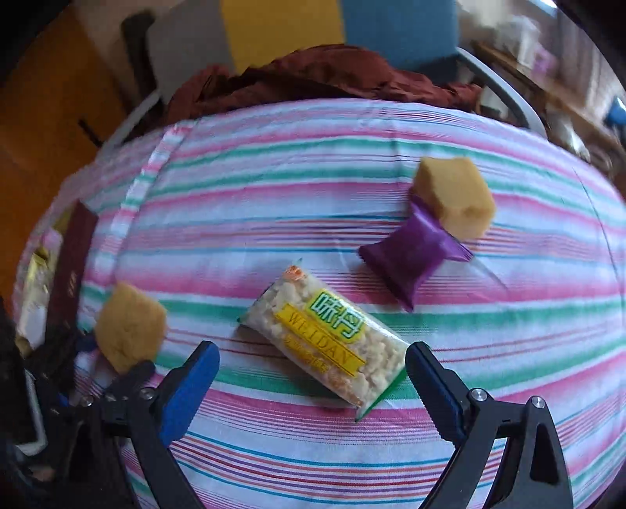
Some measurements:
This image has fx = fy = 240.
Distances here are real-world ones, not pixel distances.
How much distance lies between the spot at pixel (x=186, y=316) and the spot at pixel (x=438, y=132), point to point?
32.2 centimeters.
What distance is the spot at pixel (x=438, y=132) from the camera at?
21.8 centimeters.
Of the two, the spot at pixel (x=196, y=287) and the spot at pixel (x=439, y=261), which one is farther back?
The spot at pixel (x=196, y=287).
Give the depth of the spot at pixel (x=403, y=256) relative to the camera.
14.2 centimeters.
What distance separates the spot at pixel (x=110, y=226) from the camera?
23.8 centimeters.
